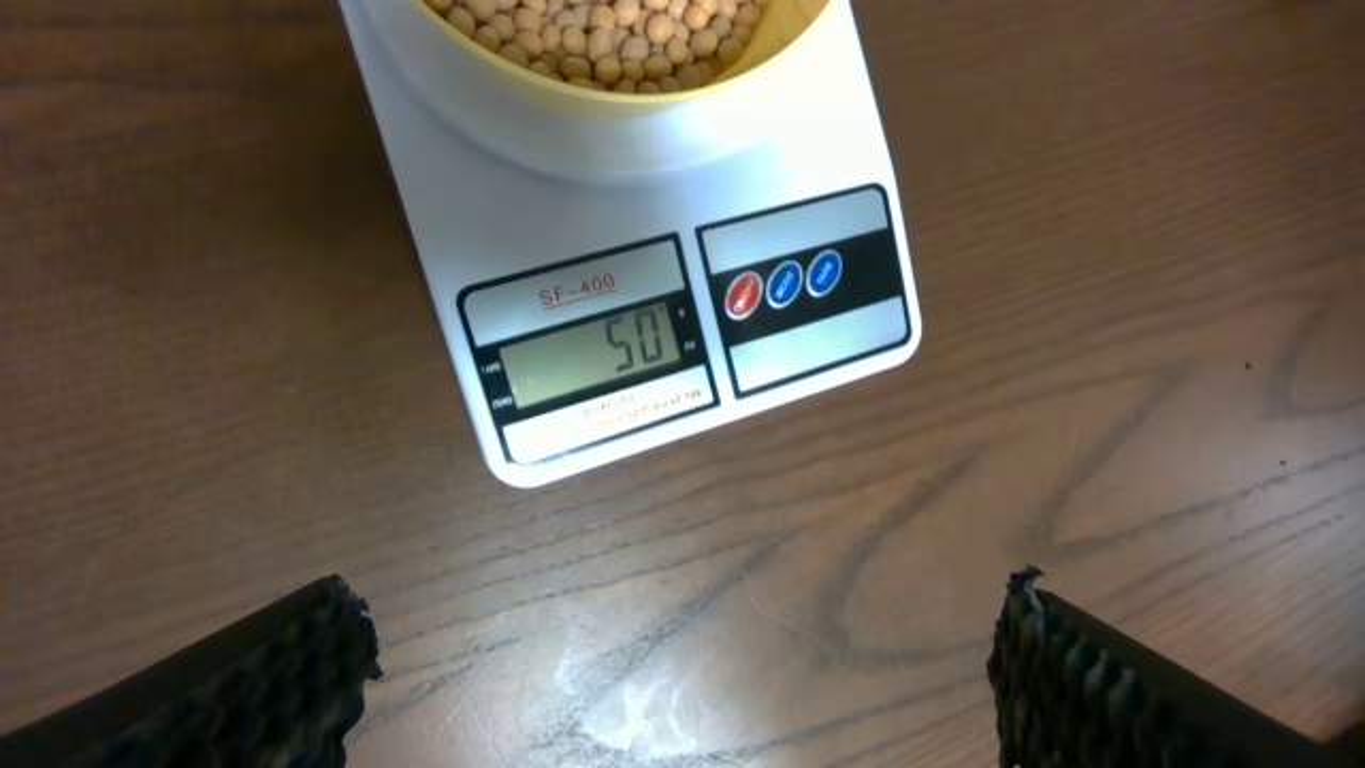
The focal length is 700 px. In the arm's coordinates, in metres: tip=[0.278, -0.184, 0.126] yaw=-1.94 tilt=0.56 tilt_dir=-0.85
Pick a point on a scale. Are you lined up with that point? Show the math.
Scale: pixel (640, 203)
Spot straight below the gripper: (570, 501)
Error right in the picture ≈ 0.016 m
Error up in the picture ≈ 0.091 m
Picture right, in the arm's axes = (cos(yaw), sin(yaw)) = (cos(-1.94), sin(-1.94)) = (-0.361, -0.933)
Picture up, in the arm's axes = (-sin(yaw), cos(yaw)) = (0.933, -0.361)
Move = error right · picture right + error up · picture up = 0.016 · (-0.361, -0.933) + 0.091 · (0.933, -0.361) = (0.079, -0.048) m
Goal = tip + move = (0.278, -0.184) + (0.079, -0.048) = (0.357, -0.232) m
Distance to move = √(0.079² + (-0.048)²) = 0.092 m
Lined up (within 0.02 m)? 0.092 ≥ 0.02, so no
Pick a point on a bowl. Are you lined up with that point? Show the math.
Bowl: pixel (621, 62)
Spot straight below the gripper: (570, 501)
Error right in the picture ≈ 0.004 m
Error up in the picture ≈ 0.116 m
Picture right, in the arm's axes = (cos(yaw), sin(yaw)) = (cos(-1.94), sin(-1.94)) = (-0.361, -0.933)
Picture up, in the arm's axes = (-sin(yaw), cos(yaw)) = (0.933, -0.361)
Move = error right · picture right + error up · picture up = 0.004 · (-0.361, -0.933) + 0.116 · (0.933, -0.361) = (0.107, -0.046) m
Goal = tip + move = (0.278, -0.184) + (0.107, -0.046) = (0.385, -0.230) m
Distance to move = √(0.107² + (-0.046)²) = 0.116 m
Lined up (within 0.02 m)? 0.116 ≥ 0.02, so no
